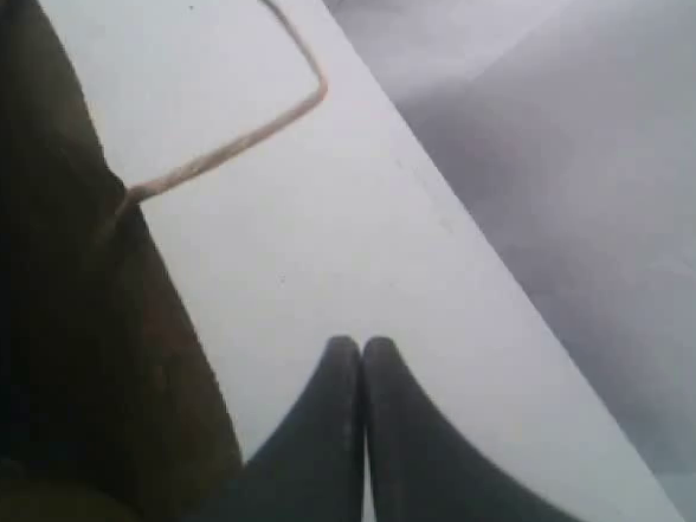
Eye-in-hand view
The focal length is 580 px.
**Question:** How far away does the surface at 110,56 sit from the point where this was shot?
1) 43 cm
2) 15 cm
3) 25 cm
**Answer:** 1

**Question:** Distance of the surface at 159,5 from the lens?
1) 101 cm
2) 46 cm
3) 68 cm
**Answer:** 2

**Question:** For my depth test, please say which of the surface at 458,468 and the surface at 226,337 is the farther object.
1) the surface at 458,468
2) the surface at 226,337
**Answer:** 2

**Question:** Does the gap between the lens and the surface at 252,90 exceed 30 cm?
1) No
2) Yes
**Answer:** 2

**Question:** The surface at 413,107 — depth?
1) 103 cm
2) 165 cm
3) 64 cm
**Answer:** 3

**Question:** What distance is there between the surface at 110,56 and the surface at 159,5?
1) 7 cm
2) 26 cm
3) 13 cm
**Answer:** 1

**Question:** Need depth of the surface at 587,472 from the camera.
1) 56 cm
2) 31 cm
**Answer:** 1

